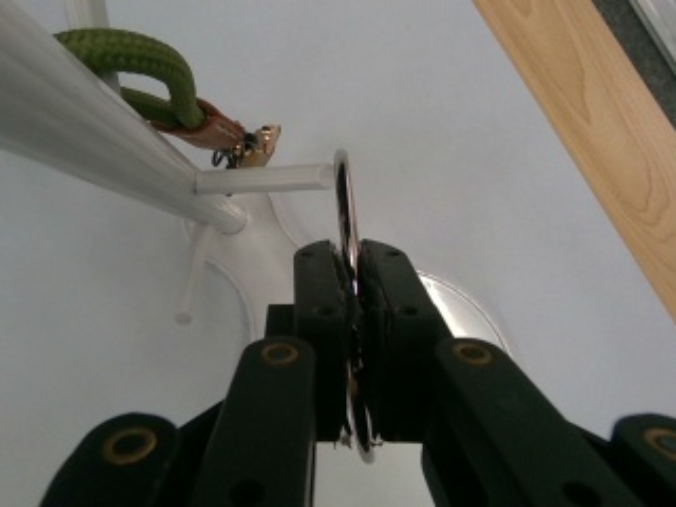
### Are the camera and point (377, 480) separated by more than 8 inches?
yes

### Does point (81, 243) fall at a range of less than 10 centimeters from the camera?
no

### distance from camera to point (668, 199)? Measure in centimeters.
32.2 centimeters

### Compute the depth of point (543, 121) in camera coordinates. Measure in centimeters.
29.8 centimeters

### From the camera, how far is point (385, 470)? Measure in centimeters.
27.6 centimeters

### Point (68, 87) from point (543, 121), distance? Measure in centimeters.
29.2 centimeters

